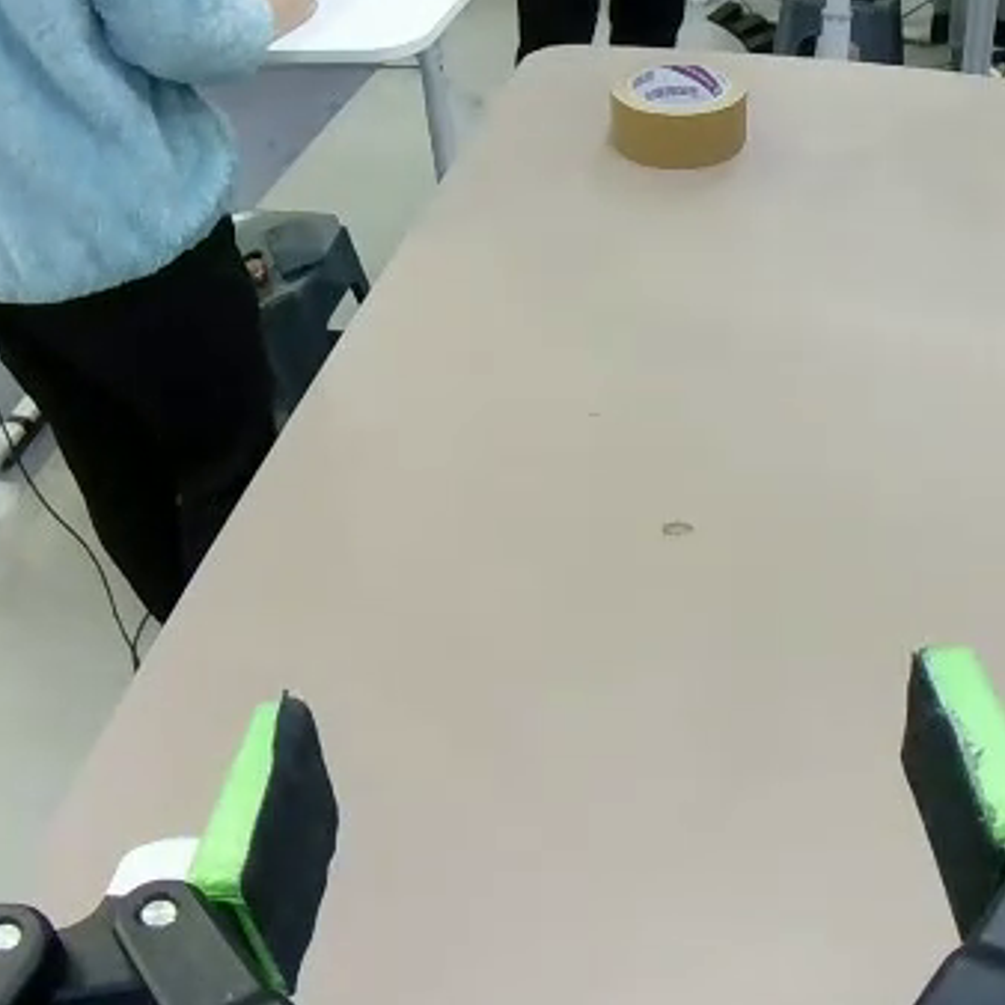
For a narrow frame that holds only half the photo, right or left, which half should go in so the tape roll is included? -> right
Looking at this photo directly, which side of the picture is the tape roll on, right or left? -> right
